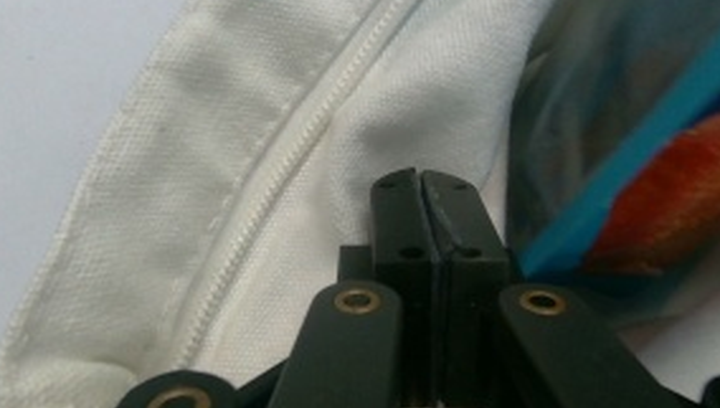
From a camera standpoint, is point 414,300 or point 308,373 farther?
point 414,300

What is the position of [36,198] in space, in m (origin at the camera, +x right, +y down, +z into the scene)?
(-0.097, -0.001, 0.169)

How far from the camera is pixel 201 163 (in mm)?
128

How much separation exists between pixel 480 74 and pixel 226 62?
57 mm

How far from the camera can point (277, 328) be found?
13.8 centimetres

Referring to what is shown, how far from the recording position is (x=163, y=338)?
0.132 metres

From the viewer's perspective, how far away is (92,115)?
0.613 ft

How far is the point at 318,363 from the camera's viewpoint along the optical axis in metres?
0.065

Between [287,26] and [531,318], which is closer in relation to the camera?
[531,318]

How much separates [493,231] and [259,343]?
7.2 centimetres

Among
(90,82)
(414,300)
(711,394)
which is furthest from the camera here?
(90,82)

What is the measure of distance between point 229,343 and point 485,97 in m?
0.086

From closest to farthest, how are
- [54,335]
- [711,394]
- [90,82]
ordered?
[711,394] < [54,335] < [90,82]

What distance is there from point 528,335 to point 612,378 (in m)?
0.011

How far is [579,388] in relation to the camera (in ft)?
0.197

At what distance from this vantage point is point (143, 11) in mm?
212

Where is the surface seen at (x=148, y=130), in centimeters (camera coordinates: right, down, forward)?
(-4.3, -1.5, 11.5)

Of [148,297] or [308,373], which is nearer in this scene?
[308,373]

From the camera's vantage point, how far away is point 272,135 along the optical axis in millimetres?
138

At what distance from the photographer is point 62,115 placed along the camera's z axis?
18.5cm

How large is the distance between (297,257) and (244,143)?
31mm

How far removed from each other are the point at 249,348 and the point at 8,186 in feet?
0.313

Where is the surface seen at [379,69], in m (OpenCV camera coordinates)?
(0.005, -0.032, 0.132)
